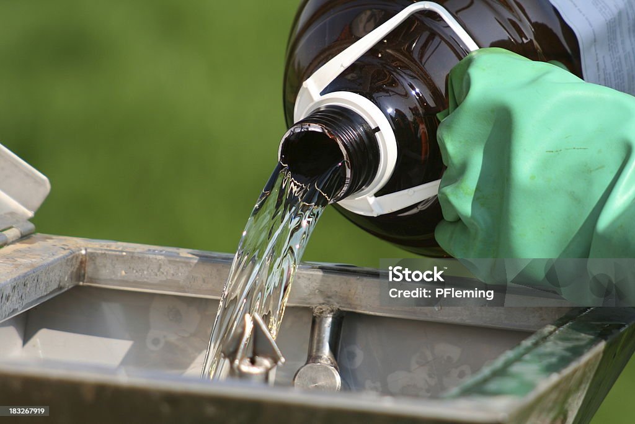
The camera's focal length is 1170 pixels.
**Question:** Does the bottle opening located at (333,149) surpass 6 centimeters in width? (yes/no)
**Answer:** No

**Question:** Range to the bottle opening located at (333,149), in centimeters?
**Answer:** 57.6

